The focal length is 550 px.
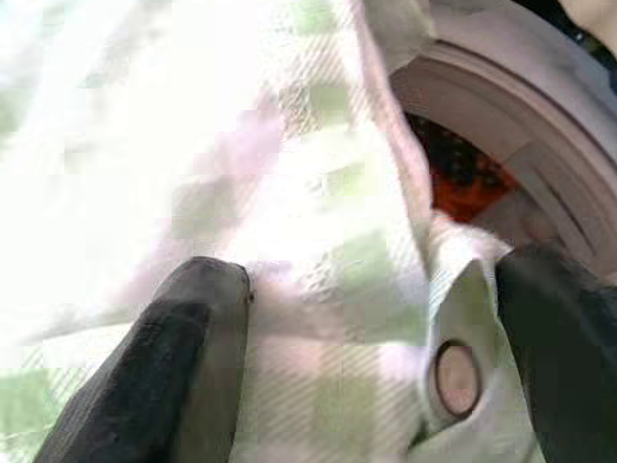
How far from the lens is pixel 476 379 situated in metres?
0.091

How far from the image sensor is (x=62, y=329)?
0.322 ft

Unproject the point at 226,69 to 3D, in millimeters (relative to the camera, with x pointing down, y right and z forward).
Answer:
(-34, -17, 115)

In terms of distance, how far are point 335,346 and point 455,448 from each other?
0.085ft

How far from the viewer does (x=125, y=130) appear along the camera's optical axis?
0.387 ft

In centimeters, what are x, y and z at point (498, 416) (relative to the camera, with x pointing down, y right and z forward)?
(3.2, 3.2, 9.0)

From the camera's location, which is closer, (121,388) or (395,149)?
(121,388)

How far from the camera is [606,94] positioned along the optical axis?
1.232ft

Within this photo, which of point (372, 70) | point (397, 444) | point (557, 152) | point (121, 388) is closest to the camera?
point (121, 388)

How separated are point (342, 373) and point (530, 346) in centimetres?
3.1

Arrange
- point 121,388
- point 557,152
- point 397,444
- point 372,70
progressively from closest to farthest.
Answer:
point 121,388 → point 397,444 → point 372,70 → point 557,152

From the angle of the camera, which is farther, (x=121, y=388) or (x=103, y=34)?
(x=103, y=34)

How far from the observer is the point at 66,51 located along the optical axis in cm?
12.5

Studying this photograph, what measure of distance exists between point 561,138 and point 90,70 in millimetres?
365

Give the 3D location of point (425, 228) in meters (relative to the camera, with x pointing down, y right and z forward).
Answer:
(0.000, 0.022, 0.098)

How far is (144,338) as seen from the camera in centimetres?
7.2

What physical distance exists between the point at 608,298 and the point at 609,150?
35.8cm

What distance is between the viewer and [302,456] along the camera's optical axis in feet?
0.285

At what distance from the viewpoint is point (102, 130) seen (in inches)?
4.67

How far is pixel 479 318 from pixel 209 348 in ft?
0.156

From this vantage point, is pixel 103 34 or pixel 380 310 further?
pixel 103 34

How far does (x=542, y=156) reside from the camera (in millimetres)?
413
